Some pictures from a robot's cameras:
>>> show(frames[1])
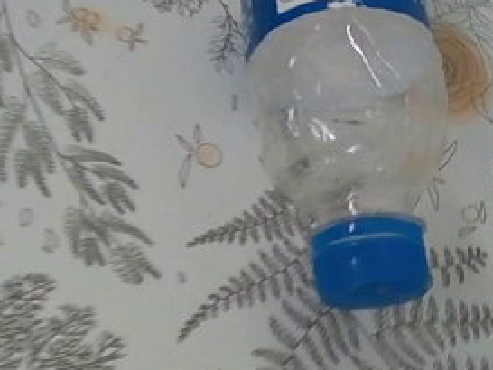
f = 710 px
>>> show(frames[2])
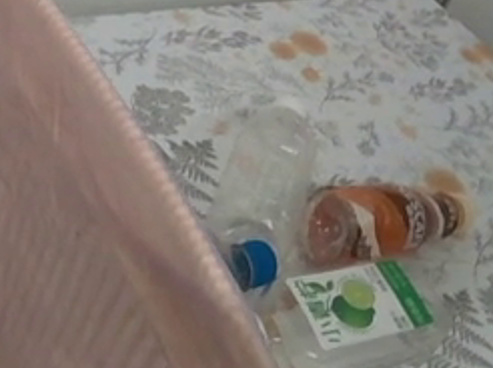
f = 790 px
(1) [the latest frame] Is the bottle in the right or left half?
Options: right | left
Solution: right
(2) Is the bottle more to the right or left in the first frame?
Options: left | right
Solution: right
